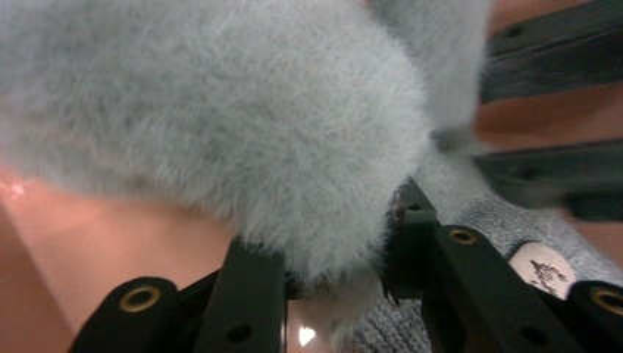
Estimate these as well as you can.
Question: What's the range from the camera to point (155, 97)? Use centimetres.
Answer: 7.1

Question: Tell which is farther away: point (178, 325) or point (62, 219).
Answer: point (62, 219)

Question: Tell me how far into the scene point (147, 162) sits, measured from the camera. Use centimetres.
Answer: 7.3

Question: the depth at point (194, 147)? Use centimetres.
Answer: 7.1

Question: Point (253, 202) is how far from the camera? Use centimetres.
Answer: 7.1

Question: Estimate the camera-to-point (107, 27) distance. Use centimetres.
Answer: 7.0

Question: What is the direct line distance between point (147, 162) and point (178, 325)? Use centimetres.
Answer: 3.7

